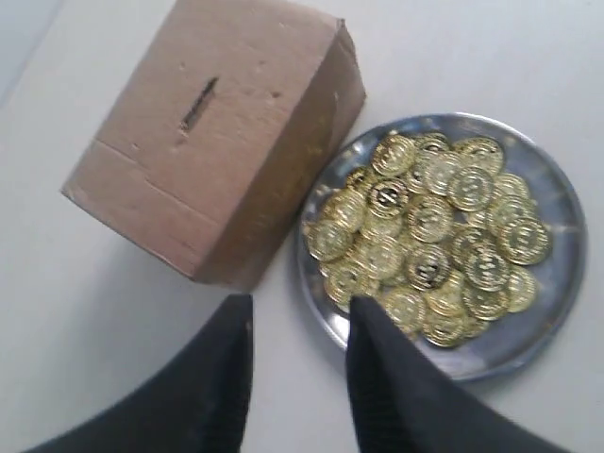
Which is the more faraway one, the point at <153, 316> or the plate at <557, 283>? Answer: I think the point at <153, 316>.
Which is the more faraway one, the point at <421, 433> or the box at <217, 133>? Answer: I think the box at <217, 133>.
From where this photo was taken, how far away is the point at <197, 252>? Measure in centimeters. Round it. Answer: I'd say 29 cm.
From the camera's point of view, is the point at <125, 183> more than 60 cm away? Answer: no
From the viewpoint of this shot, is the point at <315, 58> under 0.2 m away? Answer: no
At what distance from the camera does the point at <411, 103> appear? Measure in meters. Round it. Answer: 0.38 m, roughly.
